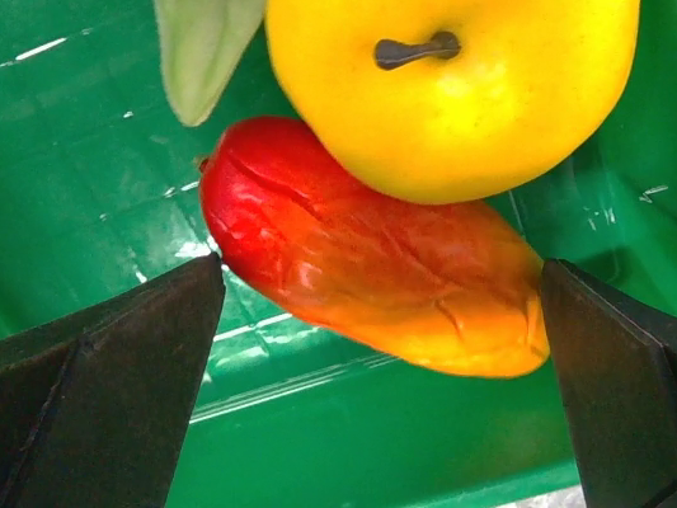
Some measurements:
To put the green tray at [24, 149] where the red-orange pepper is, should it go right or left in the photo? right
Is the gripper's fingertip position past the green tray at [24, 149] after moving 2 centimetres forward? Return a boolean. false
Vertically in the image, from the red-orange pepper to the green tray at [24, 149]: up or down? up
